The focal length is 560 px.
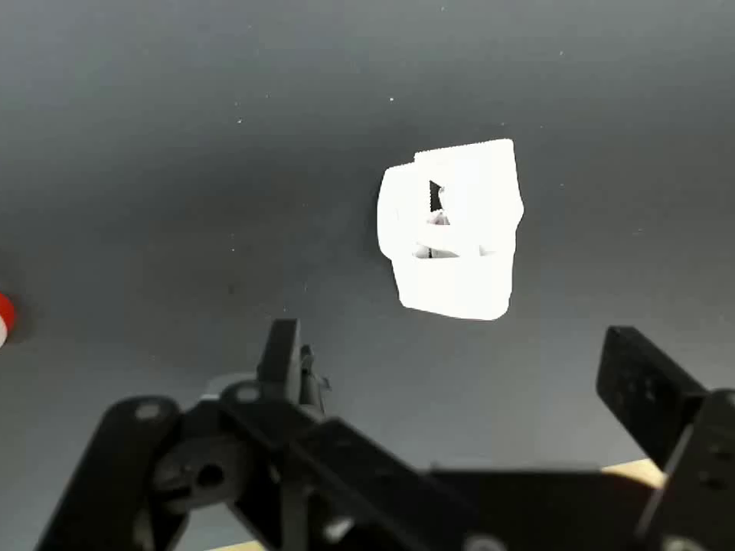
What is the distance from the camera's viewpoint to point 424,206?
0.500m

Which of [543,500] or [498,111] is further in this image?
[498,111]

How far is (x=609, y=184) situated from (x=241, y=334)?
37.5 cm

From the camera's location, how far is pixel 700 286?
24.64 inches

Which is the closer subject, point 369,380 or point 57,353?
point 57,353

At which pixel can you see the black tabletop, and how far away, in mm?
[161, 176], 441 mm

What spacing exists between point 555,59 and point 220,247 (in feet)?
1.053

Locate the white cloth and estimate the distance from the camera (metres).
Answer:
(482, 279), 0.462 metres

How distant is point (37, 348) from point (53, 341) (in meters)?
0.015

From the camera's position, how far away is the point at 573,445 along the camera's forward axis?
707 millimetres

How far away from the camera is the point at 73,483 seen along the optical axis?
0.279 ft

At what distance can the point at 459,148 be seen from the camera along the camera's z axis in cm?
48.4

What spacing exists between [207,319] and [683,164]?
18.58 inches

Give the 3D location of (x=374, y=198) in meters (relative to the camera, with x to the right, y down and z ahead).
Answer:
(0.005, -0.067, 0.490)

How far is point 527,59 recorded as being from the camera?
0.465 m

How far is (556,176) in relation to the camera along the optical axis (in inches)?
20.51

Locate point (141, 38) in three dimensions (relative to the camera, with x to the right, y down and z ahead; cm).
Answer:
(-16.1, -16.9, 39.5)

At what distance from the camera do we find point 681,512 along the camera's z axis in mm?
78

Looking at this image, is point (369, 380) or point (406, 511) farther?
point (369, 380)
